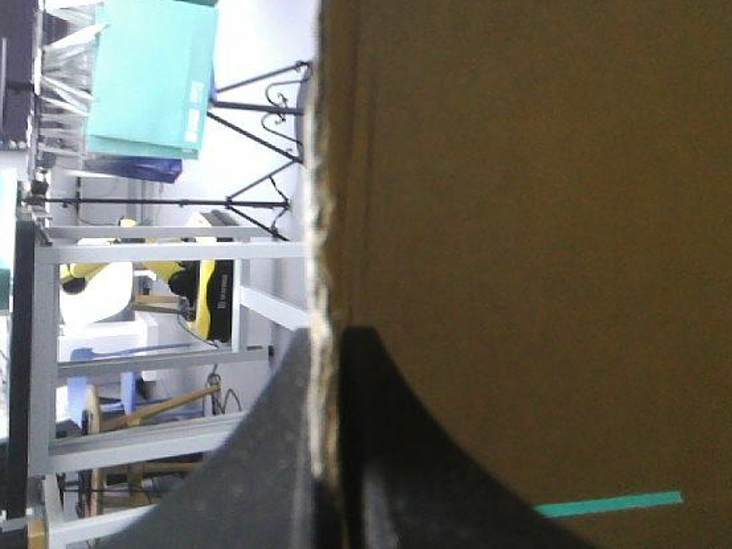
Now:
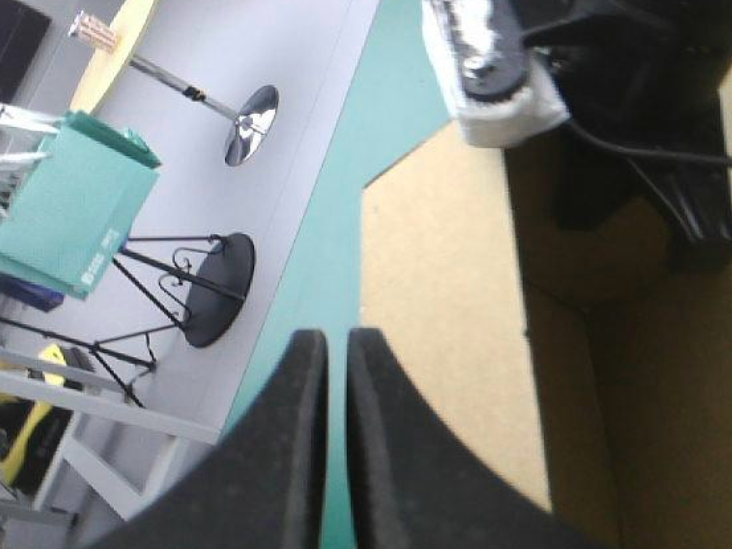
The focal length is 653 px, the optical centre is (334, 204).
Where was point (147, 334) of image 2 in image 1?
[271, 177]
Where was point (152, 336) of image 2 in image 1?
[276, 178]
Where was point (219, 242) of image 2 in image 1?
[306, 68]
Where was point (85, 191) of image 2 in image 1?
[156, 53]
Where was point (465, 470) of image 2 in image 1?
on the gripper
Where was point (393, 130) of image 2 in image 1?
out of view
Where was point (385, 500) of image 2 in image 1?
on the gripper
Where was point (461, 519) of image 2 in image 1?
on the gripper
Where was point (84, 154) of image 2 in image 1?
[140, 15]
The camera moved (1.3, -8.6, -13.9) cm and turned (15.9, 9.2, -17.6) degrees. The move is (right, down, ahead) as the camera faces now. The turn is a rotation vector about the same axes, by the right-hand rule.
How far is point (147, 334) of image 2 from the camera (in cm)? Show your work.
Same point in image 1: (271, 177)
Lens distortion: small
Corrected for the turn = (271, 177) rotated by (-15.9, -9.2, 17.6) degrees = (144, 325)
Shift in y = 325 - 334 = -9 px, too small to triangulate
Estimated depth ≈ 344.3 cm
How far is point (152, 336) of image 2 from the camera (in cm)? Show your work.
Same point in image 1: (276, 178)
Lens distortion: small
Corrected for the turn = (276, 178) rotated by (-15.9, -9.2, 17.6) degrees = (149, 327)
Shift in y = 327 - 336 = -9 px, too small to triangulate
Estimated depth ≈ 339.5 cm
